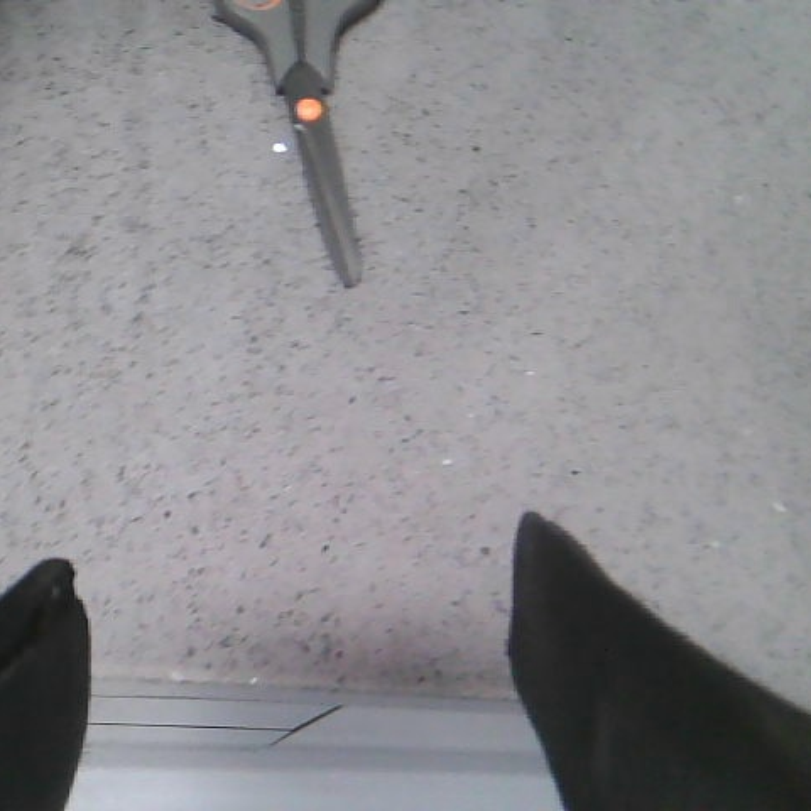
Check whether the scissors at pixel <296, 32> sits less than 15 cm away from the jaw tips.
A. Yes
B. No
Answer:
B
